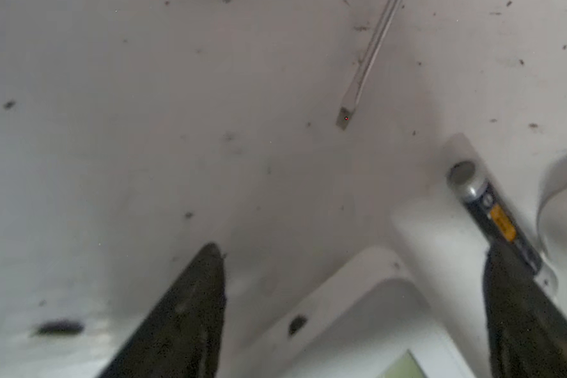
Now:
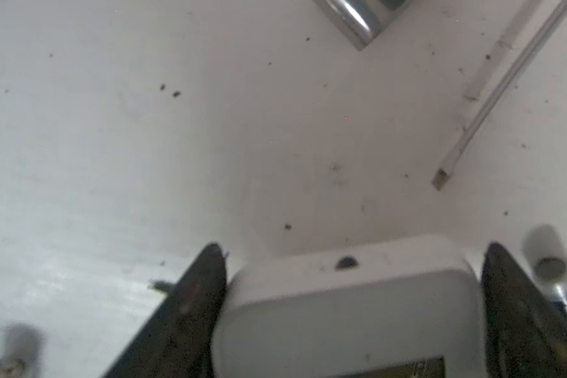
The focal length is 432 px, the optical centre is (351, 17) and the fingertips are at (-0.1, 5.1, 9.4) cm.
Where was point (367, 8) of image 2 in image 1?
out of view
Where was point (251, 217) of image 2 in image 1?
[141, 216]
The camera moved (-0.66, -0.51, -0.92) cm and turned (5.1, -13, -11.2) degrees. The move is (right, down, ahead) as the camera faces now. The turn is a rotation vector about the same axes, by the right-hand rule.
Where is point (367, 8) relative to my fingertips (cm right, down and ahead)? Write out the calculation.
Same point in image 1: out of view, so can't triangulate
Depth ≈ 9.7 cm
Right of the camera = (x - centre x) × depth / focal length = (367 - 351) × 9.7 / 432 = 0.4 cm
Down from the camera = (y - centre y) × depth / focal length = (8 - 17) × 9.7 / 432 = -0.2 cm
From the fingertips = (right, down, depth) - fingertips = (0.4, -0.2, 9.7) - (-0.1, 5.1, 9.4) = (0.5, -5.3, 0.3) cm
Between the fingers? no
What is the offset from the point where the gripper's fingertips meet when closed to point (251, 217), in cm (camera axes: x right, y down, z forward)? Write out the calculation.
Same point in image 1: (141, 216)
Lens distortion: small
Corrected for the turn = (141, 216) rotated by (-5.1, 13, 11.2) degrees = (210, 210)
Disparity in x = 210 - 251 = -41 px
Pixels from centre = 210 - 351 = -141 px
Depth = (focal length × move right - pixels from centre × move ahead) / disparity = (432 × (-0.66) - (-141) × (-0.92)) / (-41) = (-285.12 - 129.72) / (-41) = -414.84 / (-41) = 10.1 cm
Right of the camera ≈ -2.3 cm
Down from the camera ≈ 4.4 cm
From the fingertips = (right, down, depth) - fingertips = (-2.3, 4.4, 10.1) - (-0.1, 5.1, 9.4) = (-2.2, -0.7, 0.7) cm
Between the fingers? maybe
